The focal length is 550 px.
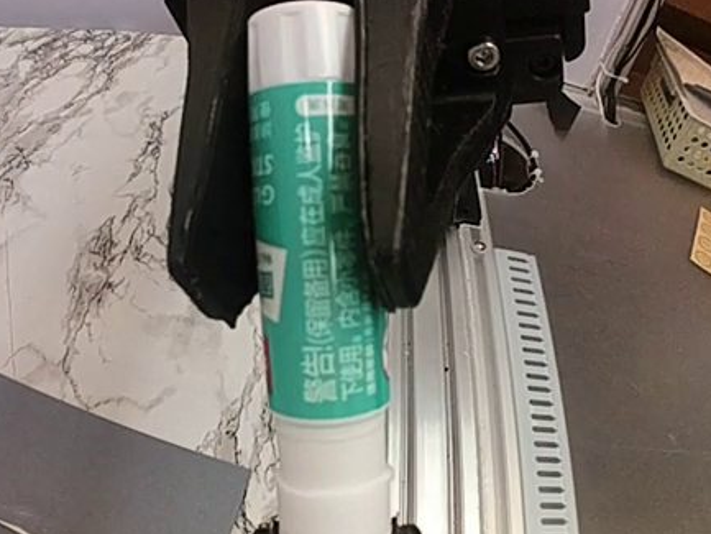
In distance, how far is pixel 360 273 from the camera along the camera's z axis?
0.248 feet

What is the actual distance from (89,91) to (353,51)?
1.696 feet

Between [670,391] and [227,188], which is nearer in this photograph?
[227,188]

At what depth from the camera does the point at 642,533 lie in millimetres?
306

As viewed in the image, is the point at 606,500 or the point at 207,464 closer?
the point at 207,464

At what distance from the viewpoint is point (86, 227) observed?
38.2 centimetres

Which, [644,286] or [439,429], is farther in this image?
[644,286]

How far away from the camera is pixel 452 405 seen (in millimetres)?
348

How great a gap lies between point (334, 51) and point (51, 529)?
28.9 centimetres

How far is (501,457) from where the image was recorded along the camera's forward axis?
0.328m

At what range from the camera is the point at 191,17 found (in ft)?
0.275

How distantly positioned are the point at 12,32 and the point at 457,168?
69.0cm

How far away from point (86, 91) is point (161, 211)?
19.9 centimetres

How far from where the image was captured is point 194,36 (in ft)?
0.269

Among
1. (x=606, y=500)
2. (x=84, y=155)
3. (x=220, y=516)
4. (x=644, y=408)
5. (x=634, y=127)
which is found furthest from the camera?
(x=634, y=127)

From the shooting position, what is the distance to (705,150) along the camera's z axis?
1.827 feet

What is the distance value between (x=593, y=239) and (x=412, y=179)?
0.465 m

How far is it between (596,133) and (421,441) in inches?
18.16

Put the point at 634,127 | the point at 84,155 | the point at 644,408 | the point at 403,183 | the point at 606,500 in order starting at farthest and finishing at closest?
the point at 634,127
the point at 84,155
the point at 644,408
the point at 606,500
the point at 403,183

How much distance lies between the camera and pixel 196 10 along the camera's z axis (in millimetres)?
84

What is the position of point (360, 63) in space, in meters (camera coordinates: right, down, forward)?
(0.001, -0.027, 0.071)

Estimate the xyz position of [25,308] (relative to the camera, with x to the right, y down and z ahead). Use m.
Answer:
(-0.223, 0.028, 0.329)

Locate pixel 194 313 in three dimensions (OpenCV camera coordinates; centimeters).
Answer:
(-10.6, 3.0, 35.3)
